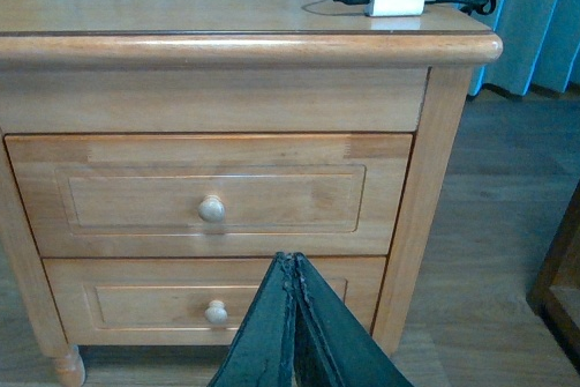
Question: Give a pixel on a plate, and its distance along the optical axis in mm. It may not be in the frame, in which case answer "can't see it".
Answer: can't see it

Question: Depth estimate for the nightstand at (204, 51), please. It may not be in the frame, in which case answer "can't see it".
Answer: Depth: 361 millimeters.

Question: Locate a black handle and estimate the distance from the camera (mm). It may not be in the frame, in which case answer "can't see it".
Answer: can't see it

